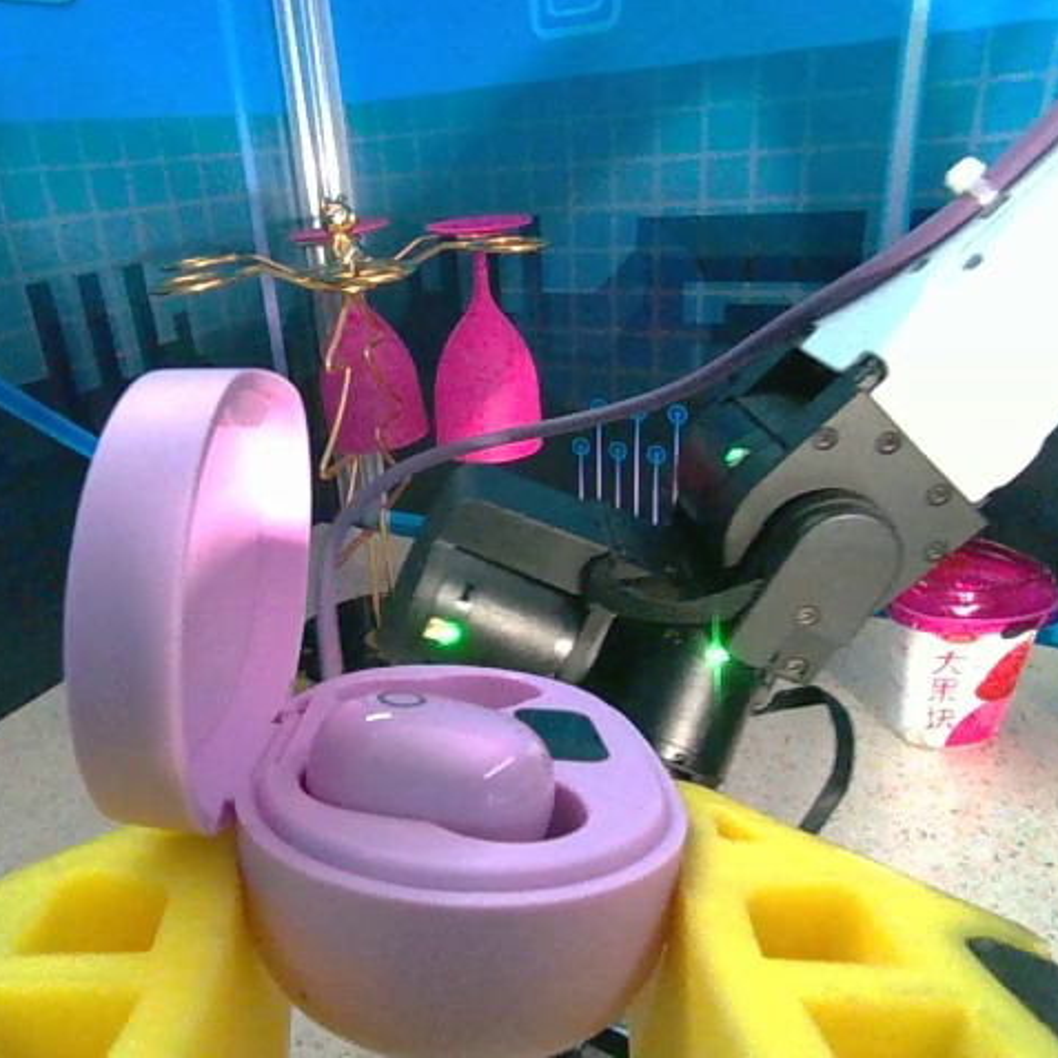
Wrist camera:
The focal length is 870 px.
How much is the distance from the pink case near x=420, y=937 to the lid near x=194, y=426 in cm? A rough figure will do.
Best guess: 4 cm.
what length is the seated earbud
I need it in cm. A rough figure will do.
2 cm.
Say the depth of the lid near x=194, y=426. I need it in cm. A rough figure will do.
About 6 cm from the camera.
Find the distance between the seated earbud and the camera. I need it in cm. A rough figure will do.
The depth is 7 cm.
